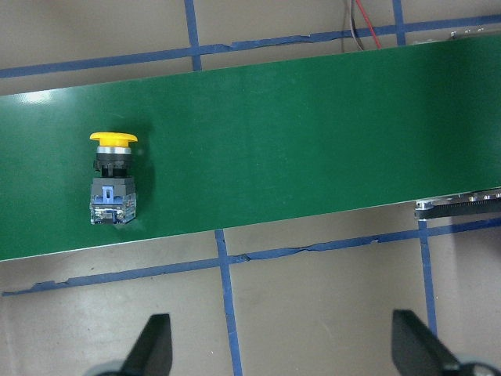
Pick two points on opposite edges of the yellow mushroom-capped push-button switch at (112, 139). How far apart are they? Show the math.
Actual span ≈ 4.1 cm
Opposite edges: (92, 139), (137, 139)
Apparent span = 137 - 92 = 45 px
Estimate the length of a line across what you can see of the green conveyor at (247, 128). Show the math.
Actual span ≈ 14.7 cm
Opposite edges: (239, 67), (260, 221)
Apparent span = √((260 - 239)² + (221 - 67)²) = 155 px
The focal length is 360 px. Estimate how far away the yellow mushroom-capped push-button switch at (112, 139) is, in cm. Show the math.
Distance from the camera = focal length × actual span / apparent span = 360 × 4.1 / 45 = 32.8 cm
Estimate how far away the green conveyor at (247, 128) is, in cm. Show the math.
Distance from the camera = focal length × actual span / apparent span = 360 × 14.7 / 155 = 34.1 cm
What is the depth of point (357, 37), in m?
0.418
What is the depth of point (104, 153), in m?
0.323
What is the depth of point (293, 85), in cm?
34.7
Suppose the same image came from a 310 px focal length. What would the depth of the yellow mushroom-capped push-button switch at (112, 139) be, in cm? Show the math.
Distance from the camera = focal length × actual span / apparent span = 310 × 4.1 / 45 = 28.2 cm
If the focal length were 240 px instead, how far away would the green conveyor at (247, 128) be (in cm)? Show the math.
Distance from the camera = focal length × actual span / apparent span = 240 × 14.7 / 155 = 22.8 cm
